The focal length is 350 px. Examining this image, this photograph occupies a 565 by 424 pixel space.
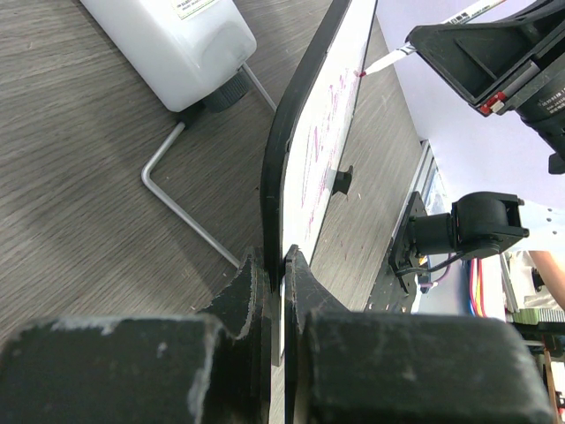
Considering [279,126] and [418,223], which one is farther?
[418,223]

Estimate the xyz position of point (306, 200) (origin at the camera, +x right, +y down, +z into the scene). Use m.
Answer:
(0.010, -0.006, 0.155)

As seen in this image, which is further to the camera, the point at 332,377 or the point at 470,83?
the point at 470,83

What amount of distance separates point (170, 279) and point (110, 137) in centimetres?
9.1

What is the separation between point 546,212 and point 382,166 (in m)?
0.225

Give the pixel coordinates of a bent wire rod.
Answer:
(171,203)

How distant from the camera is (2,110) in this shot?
6.26 inches

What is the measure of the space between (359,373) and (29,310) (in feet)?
0.573

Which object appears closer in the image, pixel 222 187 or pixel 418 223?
pixel 222 187

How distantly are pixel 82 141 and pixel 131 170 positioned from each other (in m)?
0.030

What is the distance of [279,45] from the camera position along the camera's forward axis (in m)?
0.358

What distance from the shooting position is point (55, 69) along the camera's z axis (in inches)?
7.11

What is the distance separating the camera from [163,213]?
0.217 metres

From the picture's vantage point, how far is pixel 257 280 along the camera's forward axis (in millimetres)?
106

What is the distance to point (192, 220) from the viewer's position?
0.758 ft

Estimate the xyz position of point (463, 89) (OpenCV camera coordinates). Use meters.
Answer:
(0.156, -0.107, 0.296)

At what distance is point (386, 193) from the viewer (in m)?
0.524

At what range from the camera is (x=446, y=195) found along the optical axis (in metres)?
0.821
